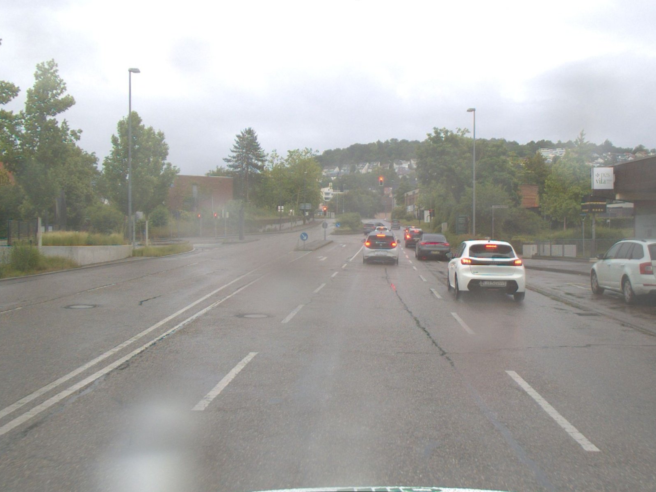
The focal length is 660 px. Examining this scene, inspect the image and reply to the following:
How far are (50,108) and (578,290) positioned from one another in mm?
19675

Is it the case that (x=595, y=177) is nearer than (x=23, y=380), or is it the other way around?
(x=23, y=380)

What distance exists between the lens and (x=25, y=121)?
25.4m

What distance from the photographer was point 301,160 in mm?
47975

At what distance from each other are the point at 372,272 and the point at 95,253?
489 inches

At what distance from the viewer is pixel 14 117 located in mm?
24058

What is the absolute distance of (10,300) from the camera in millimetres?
14895

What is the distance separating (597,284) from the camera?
17858 mm

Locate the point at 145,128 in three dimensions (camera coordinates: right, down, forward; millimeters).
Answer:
(-10532, -6438, 38619)

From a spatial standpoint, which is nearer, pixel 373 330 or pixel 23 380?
pixel 23 380

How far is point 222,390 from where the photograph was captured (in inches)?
260

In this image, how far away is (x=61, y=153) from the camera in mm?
25546

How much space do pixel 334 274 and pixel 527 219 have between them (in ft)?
168

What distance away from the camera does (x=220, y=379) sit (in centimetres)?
715

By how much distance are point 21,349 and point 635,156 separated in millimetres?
22088

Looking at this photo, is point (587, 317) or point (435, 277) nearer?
point (587, 317)

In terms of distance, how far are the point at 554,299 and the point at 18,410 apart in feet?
43.3

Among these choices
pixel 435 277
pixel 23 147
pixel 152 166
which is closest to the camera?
pixel 435 277

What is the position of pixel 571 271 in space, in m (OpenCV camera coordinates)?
(9.50, 0.95, 25.50)

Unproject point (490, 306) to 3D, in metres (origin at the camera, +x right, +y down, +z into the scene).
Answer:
(3.50, 1.25, 14.16)

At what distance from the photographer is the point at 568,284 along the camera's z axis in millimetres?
20170

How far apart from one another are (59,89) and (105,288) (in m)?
11.0

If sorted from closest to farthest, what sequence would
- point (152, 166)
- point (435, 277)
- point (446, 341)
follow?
point (446, 341)
point (435, 277)
point (152, 166)
